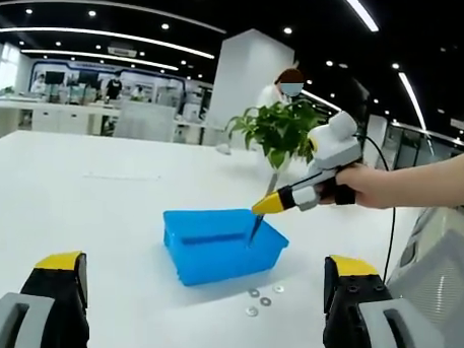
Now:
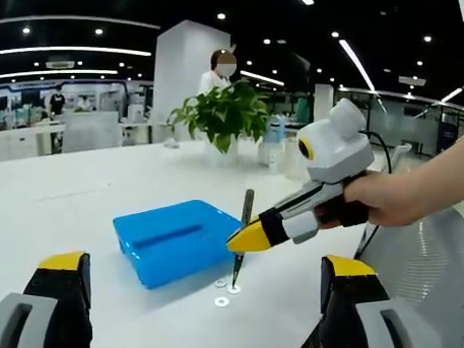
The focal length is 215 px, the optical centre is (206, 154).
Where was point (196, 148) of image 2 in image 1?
[249, 159]
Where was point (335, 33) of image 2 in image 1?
[396, 65]
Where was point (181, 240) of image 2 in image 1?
[224, 245]
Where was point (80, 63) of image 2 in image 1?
[142, 54]
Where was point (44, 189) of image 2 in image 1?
[93, 168]
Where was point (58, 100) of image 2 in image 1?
[115, 86]
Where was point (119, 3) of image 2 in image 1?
[187, 2]
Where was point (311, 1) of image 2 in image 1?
[376, 28]
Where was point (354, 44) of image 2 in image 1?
[413, 78]
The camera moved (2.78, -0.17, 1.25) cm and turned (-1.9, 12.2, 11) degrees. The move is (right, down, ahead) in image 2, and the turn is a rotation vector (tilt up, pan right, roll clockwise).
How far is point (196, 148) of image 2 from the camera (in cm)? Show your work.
Match in image 1: (249, 159)
Lens distortion: small
With the camera's turn undone = (249, 159) rotated by (1.9, -12.2, -11) degrees = (202, 148)
Disparity in x = 202 - 196 = 6 px, too small to triangulate
Depth ≈ 117.9 cm
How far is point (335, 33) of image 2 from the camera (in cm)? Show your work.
Match in image 1: (396, 65)
Lens distortion: too large to triangulate
Depth ≈ 278.3 cm
